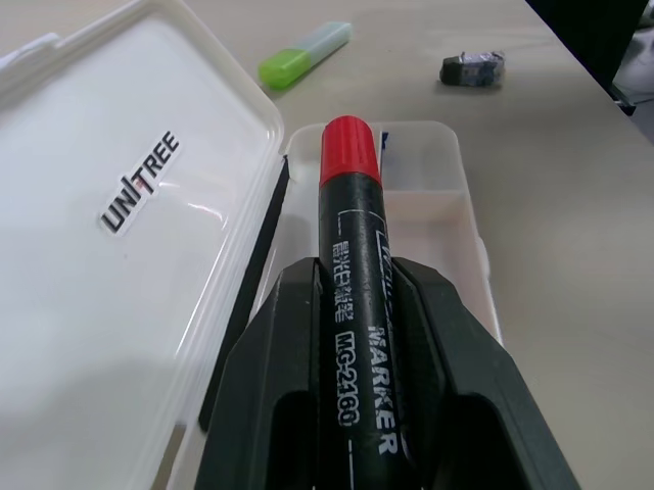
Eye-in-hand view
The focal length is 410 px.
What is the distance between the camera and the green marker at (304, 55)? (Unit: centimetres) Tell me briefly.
The distance from the camera to the green marker at (304, 55) is 29.0cm.
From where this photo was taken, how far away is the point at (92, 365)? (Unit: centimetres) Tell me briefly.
The depth of the point at (92, 365) is 9.8cm.
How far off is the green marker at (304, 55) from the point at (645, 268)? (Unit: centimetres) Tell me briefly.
Measured in 3D, the distance from the point at (645, 268) to the green marker at (304, 55) is 24.6cm.
